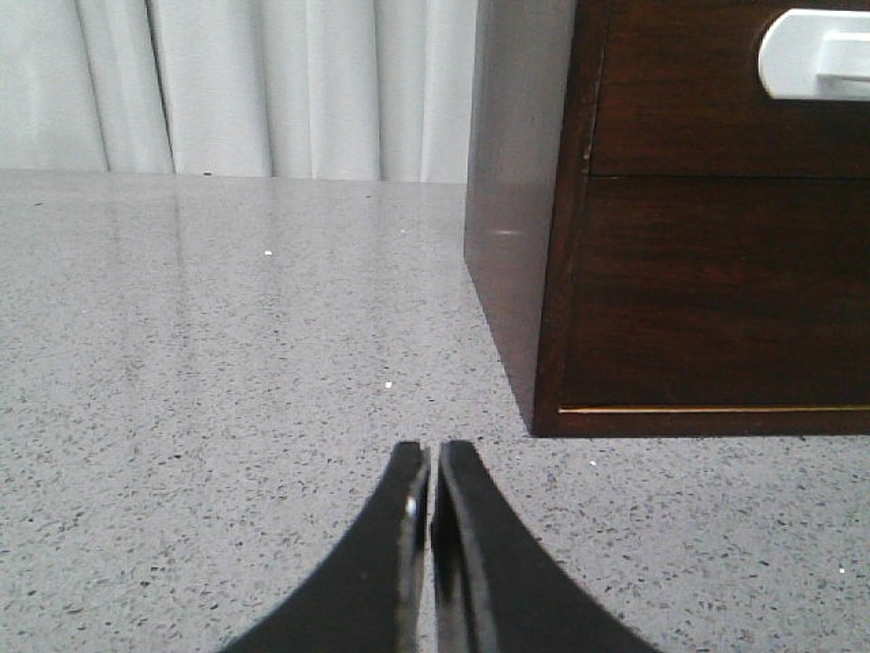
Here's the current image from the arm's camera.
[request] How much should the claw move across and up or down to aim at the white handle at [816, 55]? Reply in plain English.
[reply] The offset is 13.3cm to the right and 6.9cm up.
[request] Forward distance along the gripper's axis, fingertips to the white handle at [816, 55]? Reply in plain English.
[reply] That'd be 14.8cm.
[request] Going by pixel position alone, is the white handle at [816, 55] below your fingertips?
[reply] No.
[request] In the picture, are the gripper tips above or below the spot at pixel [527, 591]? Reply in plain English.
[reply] The gripper tips appear above the spot at pixel [527, 591] in the picture.
